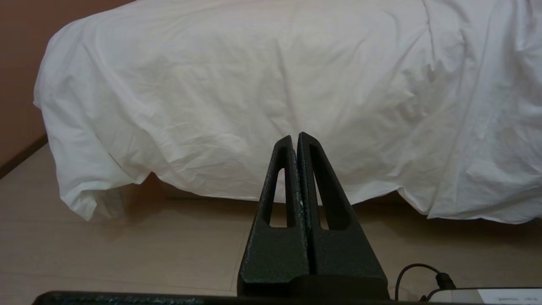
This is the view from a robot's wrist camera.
[request] What's the distance to point (98, 62) from the camera position, in centimeters? Leave out the unit.
[reply] 64.1
[request] Nearer to camera: point (401, 240), or point (64, 98)?
[reply] point (64, 98)
[request] How far away does point (432, 239) sit from the point where this was shot, in centimeters? Leave out the unit.
[reply] 79.8
[request] which is nearer, point (402, 220) or point (261, 154)
[reply] point (261, 154)
[request] depth of point (169, 98)
Use centimeters. Leave out the unit.
[reply] 63.9
